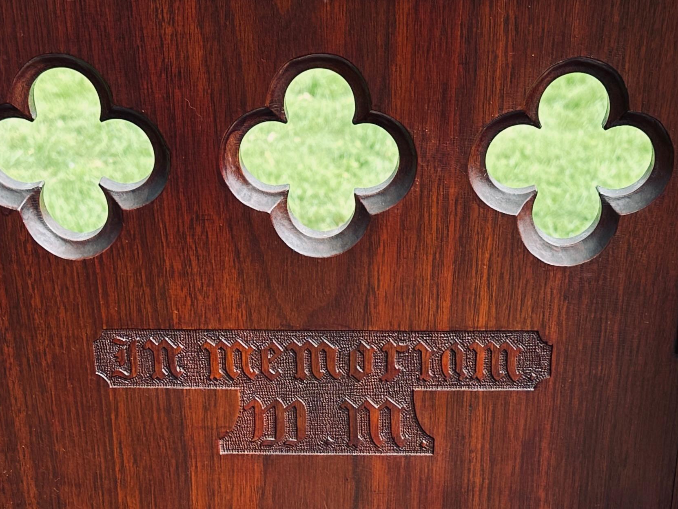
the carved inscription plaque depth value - 108 centimeters.
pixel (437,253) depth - 104 centimeters.
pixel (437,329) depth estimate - 106 centimeters.
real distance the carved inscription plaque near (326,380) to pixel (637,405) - 18 centimeters.
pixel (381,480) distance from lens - 110 centimeters.
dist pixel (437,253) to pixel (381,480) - 14 centimeters.
